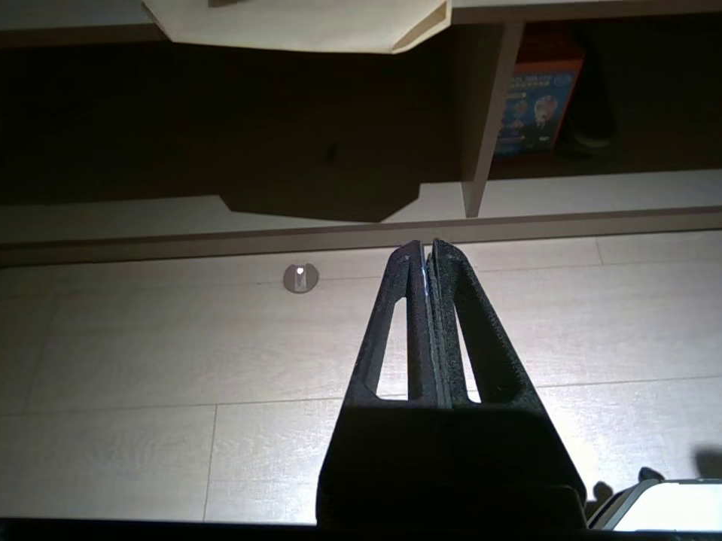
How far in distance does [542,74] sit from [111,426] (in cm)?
79.2

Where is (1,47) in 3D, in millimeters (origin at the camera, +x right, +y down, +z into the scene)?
(-347, -217, 490)

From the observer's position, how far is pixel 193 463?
2.272 ft

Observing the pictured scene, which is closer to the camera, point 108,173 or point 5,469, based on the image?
point 5,469

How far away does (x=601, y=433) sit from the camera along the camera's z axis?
2.197 ft

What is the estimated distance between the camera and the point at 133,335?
31.10 inches

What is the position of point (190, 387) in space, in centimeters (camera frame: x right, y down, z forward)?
(-25.5, 17.6, 74.4)

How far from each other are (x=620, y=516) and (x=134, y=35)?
2.053 feet

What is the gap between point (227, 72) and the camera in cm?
94.0

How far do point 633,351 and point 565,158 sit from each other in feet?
1.07

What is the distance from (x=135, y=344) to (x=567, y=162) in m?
0.75

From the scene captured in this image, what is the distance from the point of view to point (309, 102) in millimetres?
893

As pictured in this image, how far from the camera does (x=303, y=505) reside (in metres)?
0.66

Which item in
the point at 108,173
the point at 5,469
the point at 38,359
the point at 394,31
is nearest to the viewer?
the point at 394,31

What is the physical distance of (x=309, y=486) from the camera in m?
0.67

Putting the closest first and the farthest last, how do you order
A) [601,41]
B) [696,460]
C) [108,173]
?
[696,460]
[108,173]
[601,41]

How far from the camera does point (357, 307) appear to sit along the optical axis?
2.572 feet

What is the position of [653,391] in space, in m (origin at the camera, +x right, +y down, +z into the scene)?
(0.426, 0.176, 0.689)

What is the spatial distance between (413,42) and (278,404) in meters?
0.52

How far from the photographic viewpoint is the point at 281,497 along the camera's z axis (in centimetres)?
66.2

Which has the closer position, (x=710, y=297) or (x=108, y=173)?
(x=710, y=297)

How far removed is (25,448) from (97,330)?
19.0 centimetres

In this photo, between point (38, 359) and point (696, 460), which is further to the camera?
point (38, 359)
